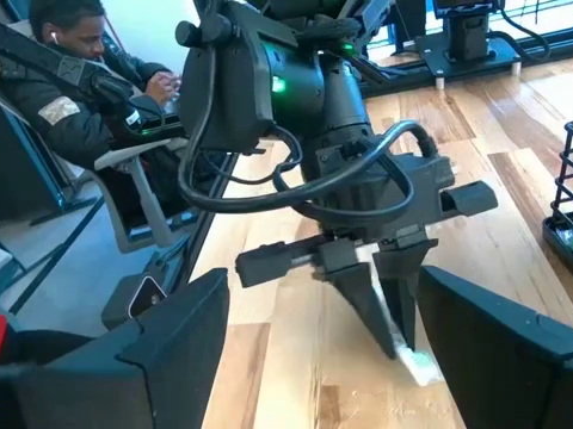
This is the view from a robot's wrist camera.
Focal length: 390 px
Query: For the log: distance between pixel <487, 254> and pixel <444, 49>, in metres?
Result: Roughly 0.445 m in a straight line.
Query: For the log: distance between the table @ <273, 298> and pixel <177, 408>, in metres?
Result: Roughly 0.270 m in a straight line.
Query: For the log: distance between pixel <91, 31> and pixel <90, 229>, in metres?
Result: Roughly 1.276 m in a straight line.
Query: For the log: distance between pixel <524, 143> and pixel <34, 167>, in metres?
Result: Roughly 2.611 m in a straight line.
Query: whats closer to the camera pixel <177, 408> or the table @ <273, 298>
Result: Pixel <177, 408> is the nearer one.
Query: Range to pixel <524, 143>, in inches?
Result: Looks like 16.4 in.
